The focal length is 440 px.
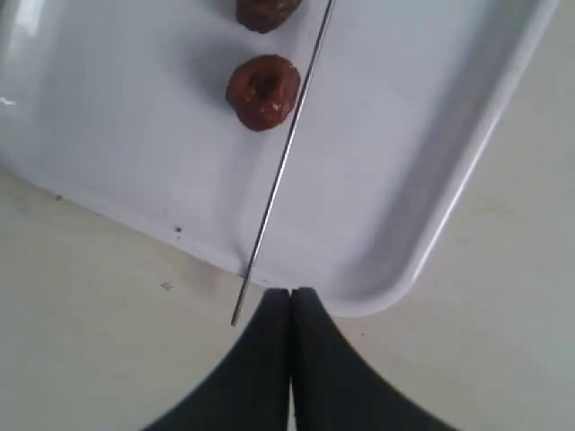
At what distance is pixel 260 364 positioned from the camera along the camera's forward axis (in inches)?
3.14

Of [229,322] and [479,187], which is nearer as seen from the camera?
[479,187]

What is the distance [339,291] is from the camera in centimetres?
18.6

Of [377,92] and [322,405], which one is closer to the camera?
[322,405]

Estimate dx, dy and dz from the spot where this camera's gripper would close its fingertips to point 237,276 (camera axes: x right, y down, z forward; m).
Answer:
(-0.023, 0.001, 0.076)

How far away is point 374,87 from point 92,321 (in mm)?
164

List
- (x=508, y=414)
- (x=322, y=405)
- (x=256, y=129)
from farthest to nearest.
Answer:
(x=508, y=414) > (x=256, y=129) > (x=322, y=405)

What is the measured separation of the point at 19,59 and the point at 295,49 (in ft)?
0.378

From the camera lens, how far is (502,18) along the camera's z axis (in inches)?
6.52

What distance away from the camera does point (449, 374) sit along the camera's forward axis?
19.1 cm

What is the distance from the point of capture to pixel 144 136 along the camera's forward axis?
0.189 m

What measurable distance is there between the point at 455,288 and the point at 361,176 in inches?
2.41

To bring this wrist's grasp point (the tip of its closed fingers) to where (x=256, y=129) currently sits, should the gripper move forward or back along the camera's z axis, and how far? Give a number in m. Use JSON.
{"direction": "forward", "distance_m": 0.048}

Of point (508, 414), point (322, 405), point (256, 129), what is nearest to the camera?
point (322, 405)

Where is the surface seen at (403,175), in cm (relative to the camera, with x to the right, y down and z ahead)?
(4.8, -0.9, 17.9)

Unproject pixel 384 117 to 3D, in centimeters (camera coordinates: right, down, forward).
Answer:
(3.9, -3.2, 17.7)

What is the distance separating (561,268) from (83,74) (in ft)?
0.693

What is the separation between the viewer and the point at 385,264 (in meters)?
0.183

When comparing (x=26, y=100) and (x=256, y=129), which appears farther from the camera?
(x=26, y=100)

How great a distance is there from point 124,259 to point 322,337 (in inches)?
5.42

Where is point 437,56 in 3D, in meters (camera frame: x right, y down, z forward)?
(0.058, -0.054, 0.171)

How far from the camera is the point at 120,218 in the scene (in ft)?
0.624

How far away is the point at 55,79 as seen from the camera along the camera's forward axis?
190 millimetres

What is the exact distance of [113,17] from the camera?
0.183m

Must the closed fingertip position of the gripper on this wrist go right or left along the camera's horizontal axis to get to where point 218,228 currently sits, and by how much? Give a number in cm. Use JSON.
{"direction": "left", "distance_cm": 3.1}

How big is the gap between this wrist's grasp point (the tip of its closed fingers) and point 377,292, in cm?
7.1

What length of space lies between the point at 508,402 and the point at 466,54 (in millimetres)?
146
